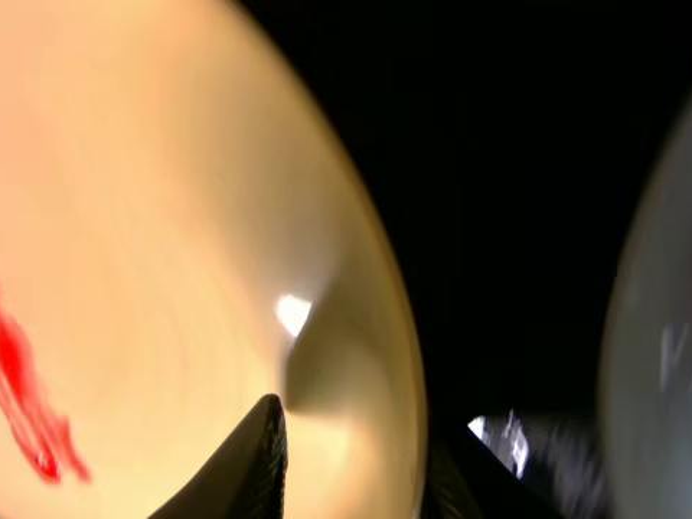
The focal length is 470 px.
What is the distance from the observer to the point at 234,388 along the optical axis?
0.108 m

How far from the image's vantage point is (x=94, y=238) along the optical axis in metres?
0.106

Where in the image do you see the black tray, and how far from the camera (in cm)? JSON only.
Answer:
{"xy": [528, 144], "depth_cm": 7.7}

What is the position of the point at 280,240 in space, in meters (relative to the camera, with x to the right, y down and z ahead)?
(-0.013, -0.004, 0.095)

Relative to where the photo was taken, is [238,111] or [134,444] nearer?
[238,111]

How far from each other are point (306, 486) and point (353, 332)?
40 mm

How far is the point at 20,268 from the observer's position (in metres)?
0.115

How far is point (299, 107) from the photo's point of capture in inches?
3.38

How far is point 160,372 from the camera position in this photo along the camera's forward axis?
113 mm

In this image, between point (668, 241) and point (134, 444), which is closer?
point (668, 241)

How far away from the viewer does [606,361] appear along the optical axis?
0.280 ft

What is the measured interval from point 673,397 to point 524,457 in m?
0.029

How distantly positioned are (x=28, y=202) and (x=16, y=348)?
0.043 m

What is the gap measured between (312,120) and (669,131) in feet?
0.190

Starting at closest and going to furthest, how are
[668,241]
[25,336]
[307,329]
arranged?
[668,241] < [307,329] < [25,336]

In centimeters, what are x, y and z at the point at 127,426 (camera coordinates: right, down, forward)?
(-5.7, 4.4, 12.1)

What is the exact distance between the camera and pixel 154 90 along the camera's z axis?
0.091 m

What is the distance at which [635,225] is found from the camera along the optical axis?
77 mm
